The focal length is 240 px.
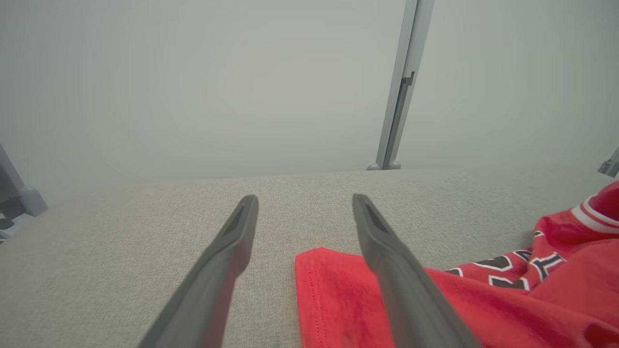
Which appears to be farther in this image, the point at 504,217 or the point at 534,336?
the point at 504,217

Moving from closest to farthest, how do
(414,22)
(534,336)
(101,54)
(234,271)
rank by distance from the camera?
(234,271)
(534,336)
(101,54)
(414,22)

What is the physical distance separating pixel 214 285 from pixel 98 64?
656 millimetres

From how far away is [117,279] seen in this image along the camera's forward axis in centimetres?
21.1

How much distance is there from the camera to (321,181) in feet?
1.261

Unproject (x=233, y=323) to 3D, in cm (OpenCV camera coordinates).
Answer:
(-5.8, 10.6, 17.8)

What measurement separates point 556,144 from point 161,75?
124.6 centimetres

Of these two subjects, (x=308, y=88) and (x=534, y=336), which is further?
(x=308, y=88)

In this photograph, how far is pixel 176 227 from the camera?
27.4 cm

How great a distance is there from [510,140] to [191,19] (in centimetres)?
98.3

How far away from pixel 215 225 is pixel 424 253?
23.2 centimetres

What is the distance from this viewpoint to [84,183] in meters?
0.598

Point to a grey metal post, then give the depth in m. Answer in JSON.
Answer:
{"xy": [402, 96], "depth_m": 0.655}

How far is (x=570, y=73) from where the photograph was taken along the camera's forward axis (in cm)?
67.1

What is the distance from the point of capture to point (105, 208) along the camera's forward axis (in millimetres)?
311

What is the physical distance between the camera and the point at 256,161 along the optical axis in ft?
2.169

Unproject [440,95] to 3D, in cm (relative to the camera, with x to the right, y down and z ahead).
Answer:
(36.9, -25.2, 66.3)

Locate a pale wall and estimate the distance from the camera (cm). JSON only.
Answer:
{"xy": [193, 87], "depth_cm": 53.9}

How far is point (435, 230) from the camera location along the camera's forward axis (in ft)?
0.896
